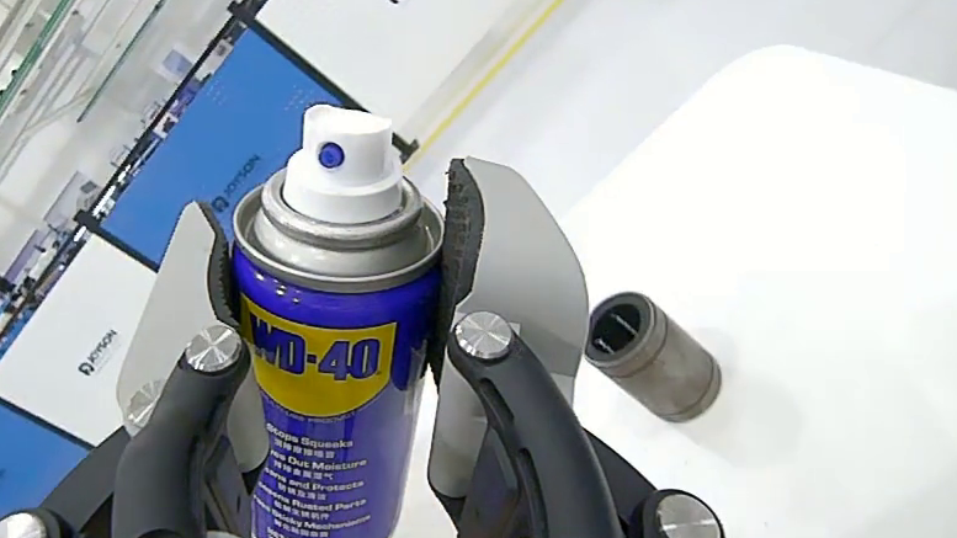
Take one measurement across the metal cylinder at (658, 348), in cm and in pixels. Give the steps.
Physical size ≈ 5.0 cm
Edges: (625, 390), (678, 324)
Size in pixels = √((678 - 625)² + (390 - 324)²) = 85 px
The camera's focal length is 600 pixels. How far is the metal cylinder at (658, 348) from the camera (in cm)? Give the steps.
Depth = focal length × physical size / size in pixels = 600 × 5.0 / 85 = 35.3 cm
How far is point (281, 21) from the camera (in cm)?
277.1
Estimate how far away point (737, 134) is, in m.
0.47
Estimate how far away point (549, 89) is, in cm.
235.4
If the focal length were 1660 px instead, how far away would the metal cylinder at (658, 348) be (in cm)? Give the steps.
Depth = focal length × physical size / size in pixels = 1660 × 5.0 / 85 = 97.6 cm
